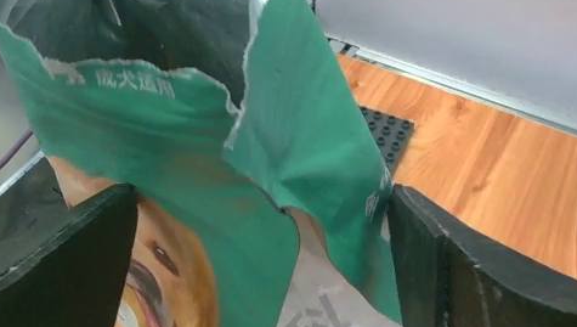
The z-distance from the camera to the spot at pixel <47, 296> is 4 in.
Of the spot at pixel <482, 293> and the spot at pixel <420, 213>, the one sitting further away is the spot at pixel <420, 213>.
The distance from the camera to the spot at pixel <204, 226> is 5 in.
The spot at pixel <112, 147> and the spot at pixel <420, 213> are 3 in apart.
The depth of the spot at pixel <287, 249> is 5 in.
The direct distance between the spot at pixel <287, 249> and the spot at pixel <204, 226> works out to 1 in.
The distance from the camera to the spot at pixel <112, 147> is 5 in.
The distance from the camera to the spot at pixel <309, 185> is 5 in.
